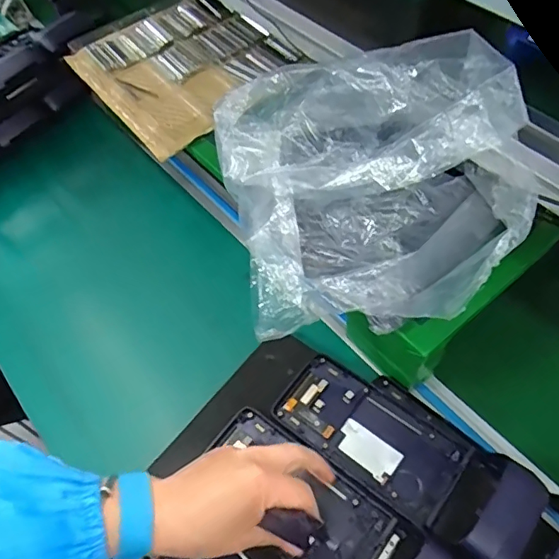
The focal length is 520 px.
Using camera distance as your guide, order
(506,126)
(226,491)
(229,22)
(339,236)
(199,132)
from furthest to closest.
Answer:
(229,22) → (199,132) → (339,236) → (226,491) → (506,126)

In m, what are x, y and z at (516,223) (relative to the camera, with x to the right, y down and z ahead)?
(0.166, -0.039, 0.360)

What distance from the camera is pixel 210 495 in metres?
0.34

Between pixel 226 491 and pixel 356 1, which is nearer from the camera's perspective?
pixel 226 491

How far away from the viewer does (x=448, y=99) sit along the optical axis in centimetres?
32.2

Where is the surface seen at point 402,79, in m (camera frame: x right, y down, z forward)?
(0.077, -0.126, 0.324)

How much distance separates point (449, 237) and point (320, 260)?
4.30 inches

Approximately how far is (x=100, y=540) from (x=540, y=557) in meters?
0.31

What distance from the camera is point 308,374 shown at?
501mm

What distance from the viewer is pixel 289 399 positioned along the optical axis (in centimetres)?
48.8

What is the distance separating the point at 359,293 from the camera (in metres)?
0.42

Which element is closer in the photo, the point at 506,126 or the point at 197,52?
the point at 506,126

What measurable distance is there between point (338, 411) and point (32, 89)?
1.981 ft

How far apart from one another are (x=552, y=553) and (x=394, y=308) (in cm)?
21.2

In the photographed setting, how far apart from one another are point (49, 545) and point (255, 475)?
131 millimetres

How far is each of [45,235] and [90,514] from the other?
21.74 inches

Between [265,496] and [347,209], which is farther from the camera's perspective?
[347,209]

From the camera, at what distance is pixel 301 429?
0.47 m

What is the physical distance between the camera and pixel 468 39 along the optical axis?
319 mm

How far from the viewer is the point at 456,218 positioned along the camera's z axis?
42.9 centimetres

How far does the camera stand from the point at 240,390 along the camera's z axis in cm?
50.8

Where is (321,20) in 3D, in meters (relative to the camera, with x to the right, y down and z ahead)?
(0.063, -0.389, 0.773)

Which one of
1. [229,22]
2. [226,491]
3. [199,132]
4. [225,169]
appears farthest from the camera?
[229,22]
